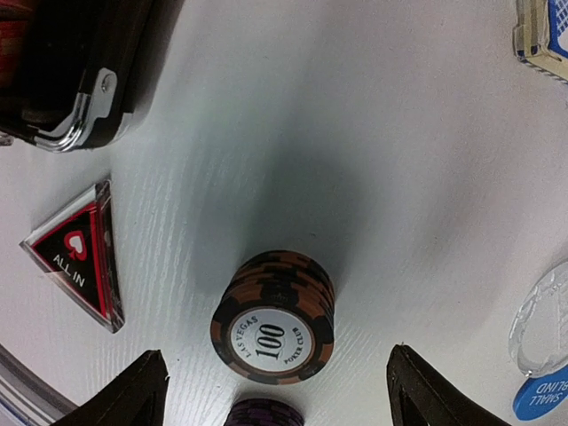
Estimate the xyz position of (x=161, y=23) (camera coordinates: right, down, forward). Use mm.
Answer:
(-44, -72, 95)

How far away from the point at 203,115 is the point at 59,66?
0.057 meters

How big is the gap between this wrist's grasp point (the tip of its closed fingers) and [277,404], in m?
0.053

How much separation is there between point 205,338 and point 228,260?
0.135 ft

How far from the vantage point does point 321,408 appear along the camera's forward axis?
12.8 centimetres

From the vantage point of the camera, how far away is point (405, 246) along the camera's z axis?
104 millimetres

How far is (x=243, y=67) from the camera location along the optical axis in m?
0.096

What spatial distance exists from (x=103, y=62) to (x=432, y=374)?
0.128 metres

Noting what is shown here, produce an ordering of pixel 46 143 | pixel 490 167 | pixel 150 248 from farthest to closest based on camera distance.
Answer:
1. pixel 150 248
2. pixel 490 167
3. pixel 46 143

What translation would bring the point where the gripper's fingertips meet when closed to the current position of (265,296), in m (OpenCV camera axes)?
(-0.003, -0.028, -0.007)

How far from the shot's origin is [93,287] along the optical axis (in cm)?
11.9

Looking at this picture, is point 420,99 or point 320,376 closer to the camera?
point 420,99

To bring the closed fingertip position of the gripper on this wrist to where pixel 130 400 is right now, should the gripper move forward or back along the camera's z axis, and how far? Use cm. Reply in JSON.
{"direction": "back", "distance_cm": 2.6}

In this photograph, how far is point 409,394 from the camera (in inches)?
2.95

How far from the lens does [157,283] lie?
0.121 metres

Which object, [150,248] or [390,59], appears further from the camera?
[150,248]

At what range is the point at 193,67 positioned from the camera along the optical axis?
9.8 centimetres

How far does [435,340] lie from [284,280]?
0.077 m

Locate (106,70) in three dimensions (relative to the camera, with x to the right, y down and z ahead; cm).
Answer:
(-4.8, -4.1, 7.1)

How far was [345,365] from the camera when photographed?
0.393 feet

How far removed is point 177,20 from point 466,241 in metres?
0.137

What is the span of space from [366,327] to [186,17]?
0.138 m

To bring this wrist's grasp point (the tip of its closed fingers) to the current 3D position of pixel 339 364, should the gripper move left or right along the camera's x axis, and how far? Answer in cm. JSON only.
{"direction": "right", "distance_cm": 2.8}

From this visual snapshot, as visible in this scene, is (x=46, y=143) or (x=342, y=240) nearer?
(x=46, y=143)

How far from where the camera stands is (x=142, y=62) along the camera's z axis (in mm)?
88

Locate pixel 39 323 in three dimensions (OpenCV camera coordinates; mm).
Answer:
(-150, 69, 143)

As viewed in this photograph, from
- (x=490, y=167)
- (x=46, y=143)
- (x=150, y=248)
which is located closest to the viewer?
(x=46, y=143)
